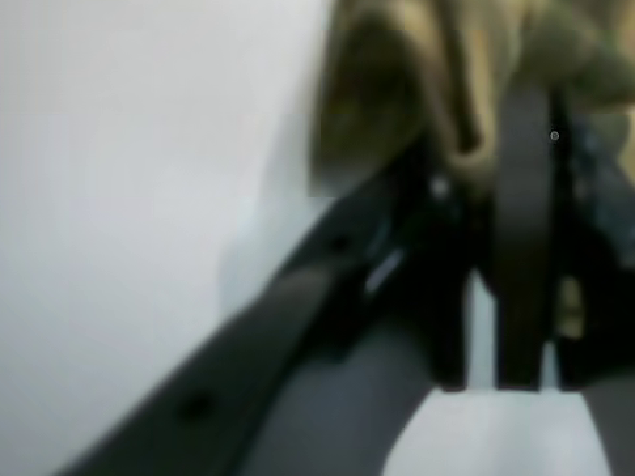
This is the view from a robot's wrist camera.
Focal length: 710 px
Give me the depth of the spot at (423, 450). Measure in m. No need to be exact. 0.19
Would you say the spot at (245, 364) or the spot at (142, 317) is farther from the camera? spot at (142, 317)
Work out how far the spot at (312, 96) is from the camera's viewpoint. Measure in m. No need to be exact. 0.20
